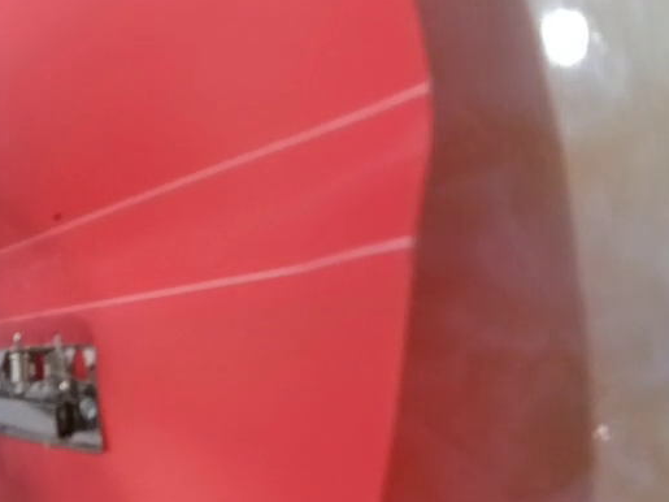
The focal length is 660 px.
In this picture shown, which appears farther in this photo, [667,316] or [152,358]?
[152,358]

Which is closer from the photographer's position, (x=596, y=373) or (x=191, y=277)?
(x=596, y=373)

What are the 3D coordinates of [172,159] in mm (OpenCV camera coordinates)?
(-36, -20, 144)

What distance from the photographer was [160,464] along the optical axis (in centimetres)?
14.7

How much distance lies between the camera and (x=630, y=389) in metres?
0.103

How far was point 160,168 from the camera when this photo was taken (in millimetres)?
147

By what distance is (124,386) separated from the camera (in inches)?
6.13

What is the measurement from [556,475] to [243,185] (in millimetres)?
84

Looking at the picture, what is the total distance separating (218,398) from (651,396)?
3.38 inches

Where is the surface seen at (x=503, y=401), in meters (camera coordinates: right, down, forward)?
(0.030, 0.027, 0.116)

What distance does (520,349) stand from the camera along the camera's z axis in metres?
0.113

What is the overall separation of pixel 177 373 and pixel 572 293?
0.286ft

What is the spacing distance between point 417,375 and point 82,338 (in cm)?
9.2

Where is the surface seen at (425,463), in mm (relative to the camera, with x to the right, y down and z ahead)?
(18, 41, 125)

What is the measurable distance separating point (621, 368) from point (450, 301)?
0.107 feet

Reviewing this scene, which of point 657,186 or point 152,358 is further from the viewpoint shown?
point 152,358

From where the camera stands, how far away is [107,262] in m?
0.163

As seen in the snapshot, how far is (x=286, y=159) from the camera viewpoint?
13.2 centimetres

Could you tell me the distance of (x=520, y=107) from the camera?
0.108 meters

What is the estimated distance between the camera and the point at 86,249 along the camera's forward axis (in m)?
0.167
